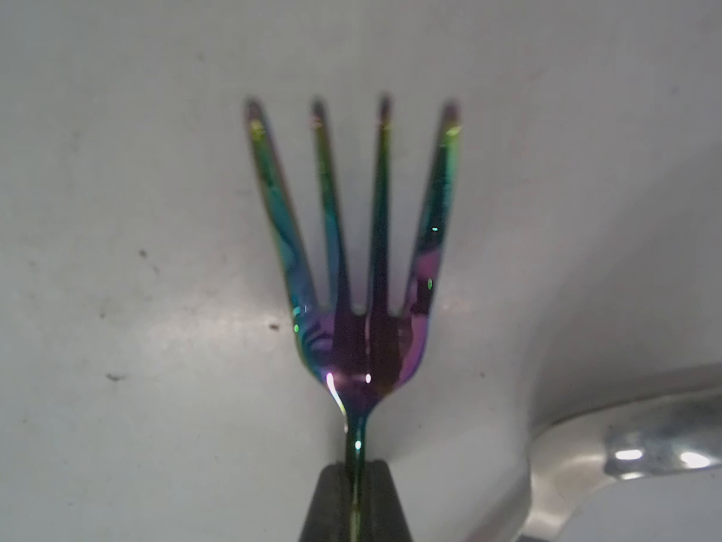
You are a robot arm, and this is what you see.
The range from the camera to the spot at pixel (x=195, y=246) is 0.069m.
The range from the camera to the slim iridescent metal fork near (x=366, y=347) is 0.075m.
The range from the camera to the spot at pixel (x=549, y=466) is 0.092m.
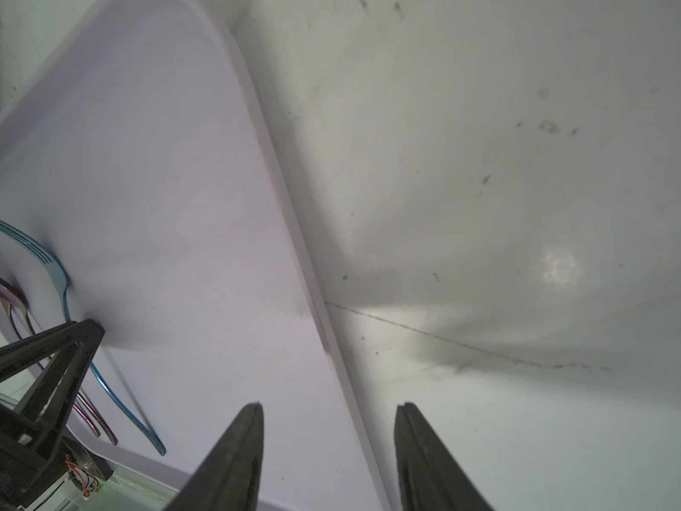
The range from the camera to the mat near (x=161, y=155) is 0.114m.
The range from the camera to the spot at pixel (x=141, y=288) is 0.156m.
The range from the camera to the spot at pixel (x=162, y=60) is 0.097m.
